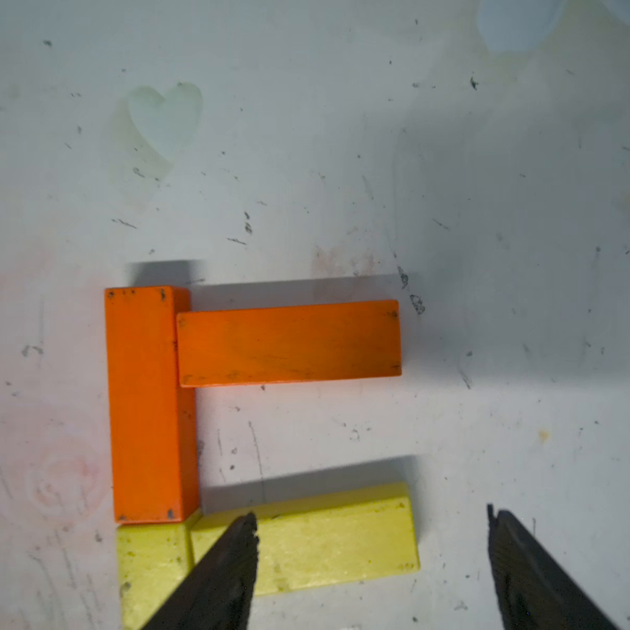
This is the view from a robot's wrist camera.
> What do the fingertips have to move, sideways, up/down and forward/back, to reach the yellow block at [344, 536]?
0.4 inches left, 1.8 inches down and 1.2 inches forward.
